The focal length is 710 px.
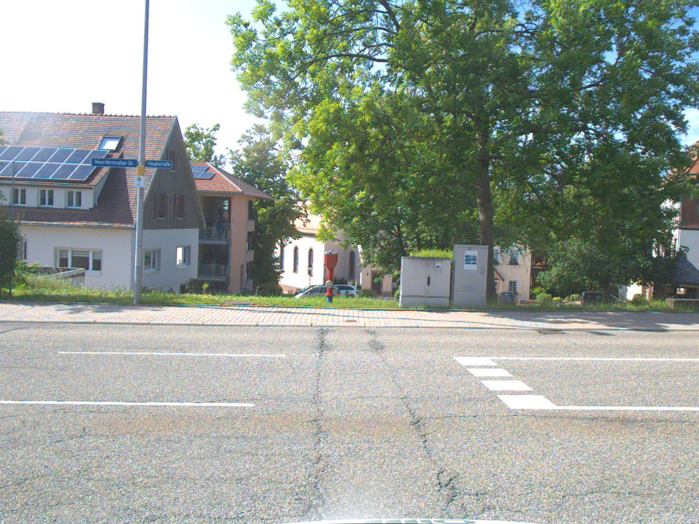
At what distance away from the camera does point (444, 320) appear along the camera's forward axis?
46.0ft

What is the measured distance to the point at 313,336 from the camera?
11.9 metres

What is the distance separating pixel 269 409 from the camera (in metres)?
6.78

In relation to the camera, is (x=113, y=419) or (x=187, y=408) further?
(x=187, y=408)

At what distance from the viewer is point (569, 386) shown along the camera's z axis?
8.02 metres

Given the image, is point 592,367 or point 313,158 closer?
point 592,367

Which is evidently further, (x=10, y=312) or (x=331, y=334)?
(x=10, y=312)

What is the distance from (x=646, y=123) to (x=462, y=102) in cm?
413

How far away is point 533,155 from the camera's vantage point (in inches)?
611

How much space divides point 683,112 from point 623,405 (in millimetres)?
12234

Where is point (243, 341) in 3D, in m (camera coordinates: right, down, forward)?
(-1.67, 1.20, 11.30)

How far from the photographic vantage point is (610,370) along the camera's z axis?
9032mm

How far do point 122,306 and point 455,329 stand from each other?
7290mm

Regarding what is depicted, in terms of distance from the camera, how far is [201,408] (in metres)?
6.69

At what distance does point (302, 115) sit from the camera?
19.0 meters

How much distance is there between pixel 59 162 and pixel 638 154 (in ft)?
112

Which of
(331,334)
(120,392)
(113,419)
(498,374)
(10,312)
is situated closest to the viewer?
(113,419)

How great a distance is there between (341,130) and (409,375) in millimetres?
9574

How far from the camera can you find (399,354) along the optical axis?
10.1 meters

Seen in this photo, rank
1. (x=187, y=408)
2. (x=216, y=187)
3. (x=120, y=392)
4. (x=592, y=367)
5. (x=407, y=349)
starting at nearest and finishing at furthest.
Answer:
(x=187, y=408) → (x=120, y=392) → (x=592, y=367) → (x=407, y=349) → (x=216, y=187)

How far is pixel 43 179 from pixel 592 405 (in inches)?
1503

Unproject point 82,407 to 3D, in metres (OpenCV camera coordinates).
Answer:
(-2.47, 1.29, 6.68)

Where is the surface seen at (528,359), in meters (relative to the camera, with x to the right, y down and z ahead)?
(2.49, 1.30, 9.72)
